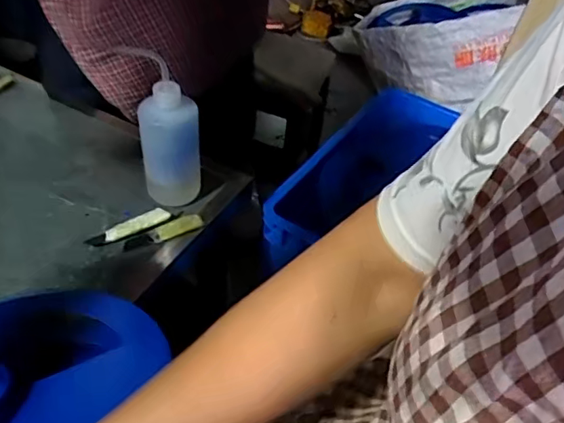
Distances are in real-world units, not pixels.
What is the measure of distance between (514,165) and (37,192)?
62.9cm

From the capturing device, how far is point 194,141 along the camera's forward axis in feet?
2.123

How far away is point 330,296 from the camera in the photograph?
1.012 feet

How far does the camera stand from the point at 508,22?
1.401 meters

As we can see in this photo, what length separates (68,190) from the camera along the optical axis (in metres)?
0.705

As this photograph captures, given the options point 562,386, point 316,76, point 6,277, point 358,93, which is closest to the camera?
point 562,386

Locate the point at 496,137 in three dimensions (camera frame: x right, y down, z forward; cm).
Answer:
(9.6, -3.3, 23.9)

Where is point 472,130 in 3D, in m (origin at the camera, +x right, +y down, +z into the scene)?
(0.091, -0.039, 0.254)

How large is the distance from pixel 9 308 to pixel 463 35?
1.319m

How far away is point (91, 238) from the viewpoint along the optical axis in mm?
653

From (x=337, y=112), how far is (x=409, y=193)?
150.1cm

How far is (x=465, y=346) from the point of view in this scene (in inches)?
7.36

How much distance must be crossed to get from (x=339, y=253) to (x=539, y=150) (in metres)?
0.142

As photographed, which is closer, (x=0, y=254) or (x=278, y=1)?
(x=0, y=254)

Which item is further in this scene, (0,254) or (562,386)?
(0,254)

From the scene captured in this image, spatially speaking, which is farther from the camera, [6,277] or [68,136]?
[68,136]

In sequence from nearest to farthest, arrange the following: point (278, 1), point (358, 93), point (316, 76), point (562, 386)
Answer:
point (562, 386) < point (316, 76) < point (358, 93) < point (278, 1)

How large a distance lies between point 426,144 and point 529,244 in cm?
85.0

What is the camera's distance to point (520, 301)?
0.576 feet

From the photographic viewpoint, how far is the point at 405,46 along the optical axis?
4.951 feet

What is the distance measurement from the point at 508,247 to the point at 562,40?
0.088 meters

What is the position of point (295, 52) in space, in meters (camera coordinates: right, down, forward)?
(0.035, -0.404, 1.349)

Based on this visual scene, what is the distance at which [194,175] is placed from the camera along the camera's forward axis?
674 millimetres
